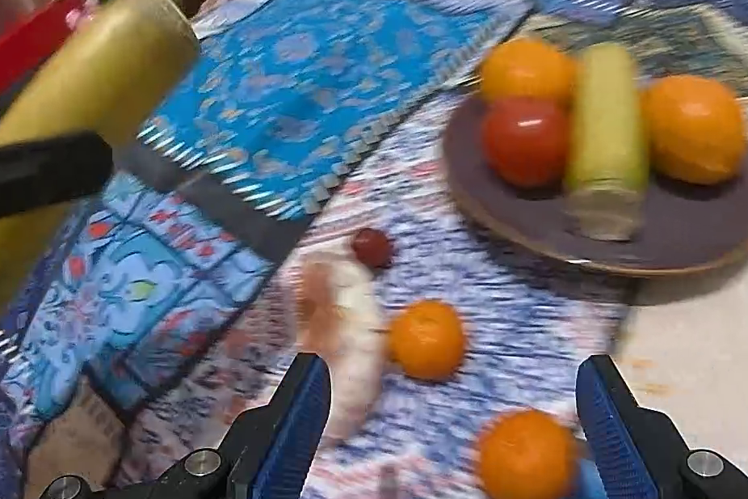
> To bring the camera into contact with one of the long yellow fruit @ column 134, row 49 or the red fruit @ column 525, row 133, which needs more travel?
the red fruit
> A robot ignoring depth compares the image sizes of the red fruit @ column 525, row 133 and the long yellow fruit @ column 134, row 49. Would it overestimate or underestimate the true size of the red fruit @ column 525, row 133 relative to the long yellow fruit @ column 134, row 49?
underestimate
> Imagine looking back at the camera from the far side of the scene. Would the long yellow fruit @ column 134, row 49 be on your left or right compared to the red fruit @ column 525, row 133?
right
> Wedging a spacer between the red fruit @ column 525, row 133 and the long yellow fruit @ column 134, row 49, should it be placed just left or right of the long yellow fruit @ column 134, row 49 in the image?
right
